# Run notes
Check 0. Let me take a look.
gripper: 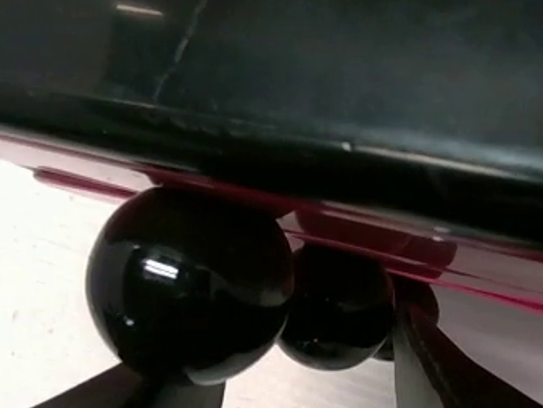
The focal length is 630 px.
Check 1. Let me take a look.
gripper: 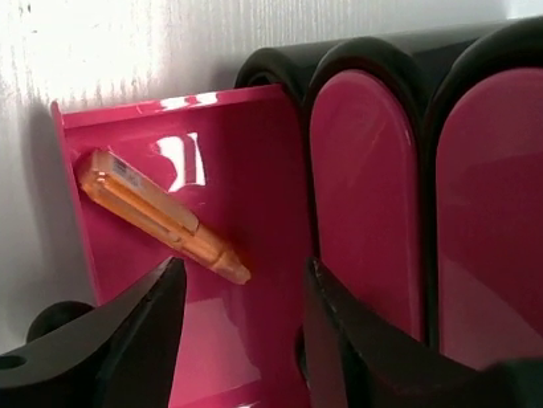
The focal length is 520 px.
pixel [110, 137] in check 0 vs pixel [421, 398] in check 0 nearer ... pixel [110, 137] in check 0
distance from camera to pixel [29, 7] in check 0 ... 7.3 cm
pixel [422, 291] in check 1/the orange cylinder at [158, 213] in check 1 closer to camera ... pixel [422, 291] in check 1
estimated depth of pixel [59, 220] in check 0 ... 31.4 cm
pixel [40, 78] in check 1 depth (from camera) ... 19.7 cm
